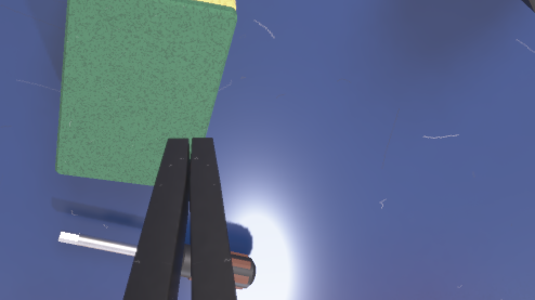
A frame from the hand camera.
the sponge @ (139, 61) distance from fingertips (mm) = 54
the screwdriver along-axis distance ahead of gripper (mm) = 81
the spot at (55, 141) ahead of fingertips along the tool axis (mm) = 88
